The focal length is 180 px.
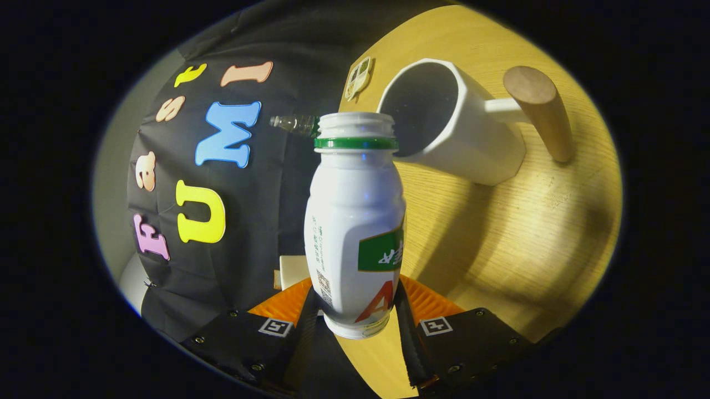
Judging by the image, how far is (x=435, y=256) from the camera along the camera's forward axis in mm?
206

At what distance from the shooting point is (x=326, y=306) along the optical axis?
0.343ft

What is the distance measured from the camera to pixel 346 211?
0.246 ft

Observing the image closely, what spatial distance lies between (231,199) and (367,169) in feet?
2.550

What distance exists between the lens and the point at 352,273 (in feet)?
0.278

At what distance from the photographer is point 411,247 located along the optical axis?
245 mm

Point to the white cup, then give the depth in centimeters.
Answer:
[452,124], 6.5 centimeters

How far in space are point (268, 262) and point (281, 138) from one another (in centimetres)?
62.7

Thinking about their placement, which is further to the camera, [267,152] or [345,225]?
[267,152]

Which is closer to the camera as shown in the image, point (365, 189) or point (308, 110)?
point (365, 189)

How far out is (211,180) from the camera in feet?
1.906

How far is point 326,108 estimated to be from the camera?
69.4cm

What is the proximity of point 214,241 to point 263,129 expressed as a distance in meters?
0.609

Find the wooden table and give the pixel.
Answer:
[516,244]

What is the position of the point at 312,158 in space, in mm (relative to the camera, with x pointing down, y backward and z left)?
(-232, -715, 199)

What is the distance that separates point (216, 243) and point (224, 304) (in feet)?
1.443

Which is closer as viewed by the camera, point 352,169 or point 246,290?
point 352,169

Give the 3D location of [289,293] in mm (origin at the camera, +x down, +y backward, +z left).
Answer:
(69, -106, 50)

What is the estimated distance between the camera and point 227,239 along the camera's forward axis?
636 millimetres

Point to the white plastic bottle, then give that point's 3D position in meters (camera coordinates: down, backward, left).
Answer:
(355, 221), at (0.007, -0.075, 0.002)
